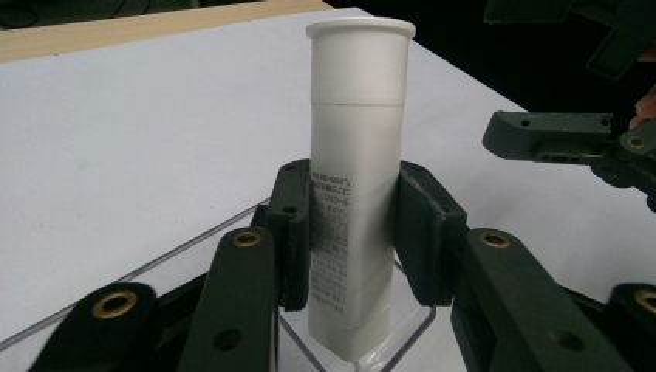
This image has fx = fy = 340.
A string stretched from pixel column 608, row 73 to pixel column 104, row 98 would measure 35 cm.
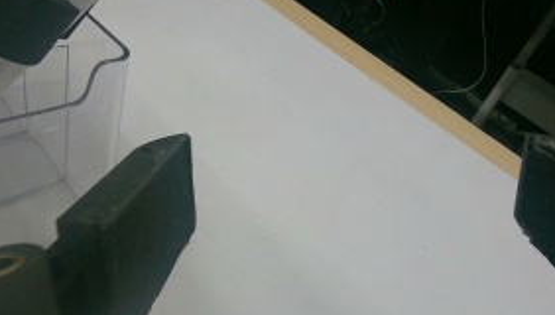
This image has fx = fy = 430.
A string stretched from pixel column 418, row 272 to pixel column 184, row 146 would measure 21 cm.
